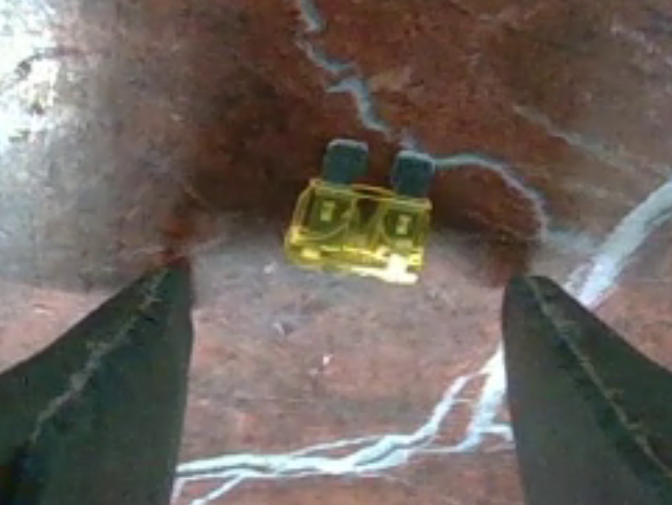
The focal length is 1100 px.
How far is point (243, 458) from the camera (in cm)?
16.9
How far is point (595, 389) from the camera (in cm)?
9.9
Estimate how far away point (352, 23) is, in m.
0.13
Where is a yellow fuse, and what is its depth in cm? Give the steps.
Pixel: (349, 230)
Opposite edges: (299, 198), (427, 223)
Size in pixels = √((427 - 299)² + (223 - 198)²) = 130 px
True size ≈ 1.7 cm
Distance from the camera = focal length · true size / size in pixels = 1100 · 1.7 / 130 = 14.4 cm
